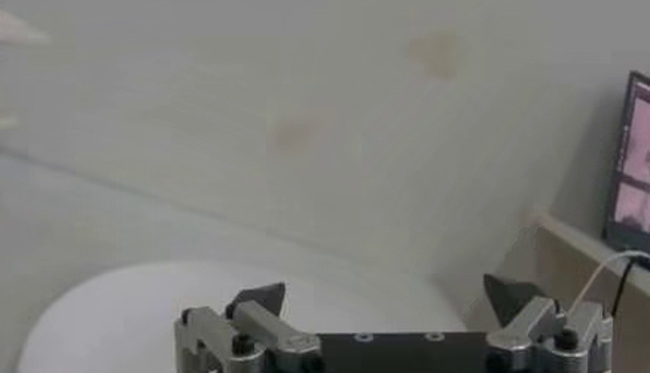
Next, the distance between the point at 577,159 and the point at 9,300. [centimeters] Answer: 72.6 centimeters or so.
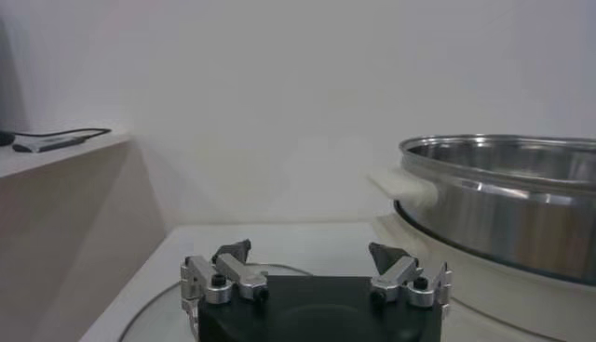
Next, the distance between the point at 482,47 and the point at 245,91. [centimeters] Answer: 47.8 centimeters or so.
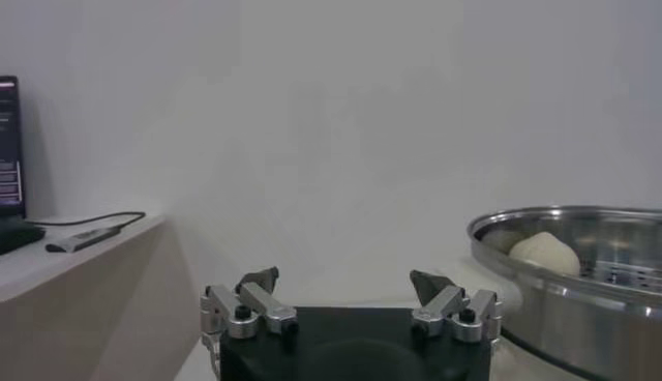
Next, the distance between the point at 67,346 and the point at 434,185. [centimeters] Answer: 81.1 centimeters or so.
